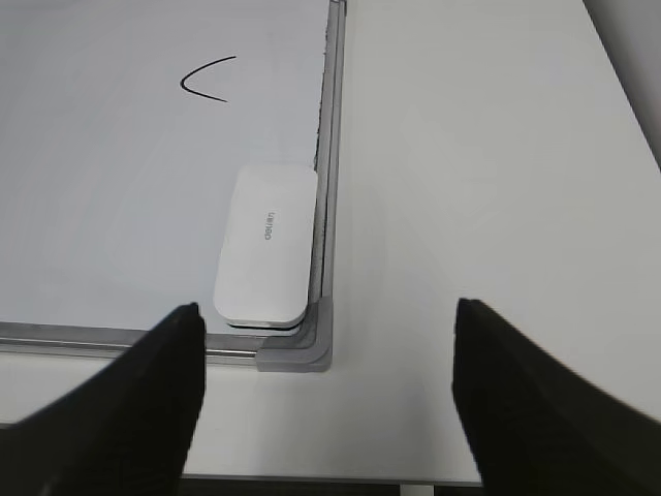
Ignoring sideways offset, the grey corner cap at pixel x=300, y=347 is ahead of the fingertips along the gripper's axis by 15.9 centimeters.
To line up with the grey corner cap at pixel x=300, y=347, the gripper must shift left.
